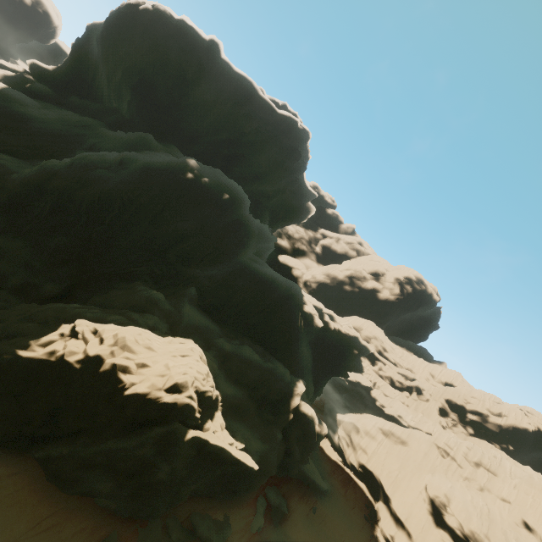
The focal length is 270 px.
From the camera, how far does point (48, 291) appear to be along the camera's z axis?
76.1 ft

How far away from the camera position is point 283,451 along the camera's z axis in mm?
25703

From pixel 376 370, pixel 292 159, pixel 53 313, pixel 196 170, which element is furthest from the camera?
pixel 376 370

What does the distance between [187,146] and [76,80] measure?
2143cm

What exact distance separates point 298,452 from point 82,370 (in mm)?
22263

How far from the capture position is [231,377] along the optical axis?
2475cm

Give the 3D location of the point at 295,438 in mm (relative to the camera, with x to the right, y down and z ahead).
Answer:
(2459, 17040, 27609)

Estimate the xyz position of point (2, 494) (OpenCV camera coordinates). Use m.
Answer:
(-14.20, 11.79, 14.31)

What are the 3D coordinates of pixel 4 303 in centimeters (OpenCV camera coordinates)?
(-2062, 252, 2098)

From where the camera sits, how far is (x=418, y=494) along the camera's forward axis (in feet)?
116

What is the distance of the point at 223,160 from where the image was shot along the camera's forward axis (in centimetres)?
4334

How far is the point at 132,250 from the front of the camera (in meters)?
27.8

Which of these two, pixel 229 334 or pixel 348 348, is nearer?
pixel 229 334

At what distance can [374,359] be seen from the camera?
64.2 metres

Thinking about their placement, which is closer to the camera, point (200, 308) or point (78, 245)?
point (78, 245)

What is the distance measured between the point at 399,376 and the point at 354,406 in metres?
12.1

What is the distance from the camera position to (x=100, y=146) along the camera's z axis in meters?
34.3

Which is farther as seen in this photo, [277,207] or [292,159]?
[277,207]

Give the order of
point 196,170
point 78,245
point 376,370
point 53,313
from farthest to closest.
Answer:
point 376,370 → point 196,170 → point 78,245 → point 53,313

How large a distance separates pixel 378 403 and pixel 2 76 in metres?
81.0

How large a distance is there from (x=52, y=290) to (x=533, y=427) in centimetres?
7728

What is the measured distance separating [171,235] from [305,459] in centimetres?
2803

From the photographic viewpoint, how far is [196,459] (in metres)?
16.2
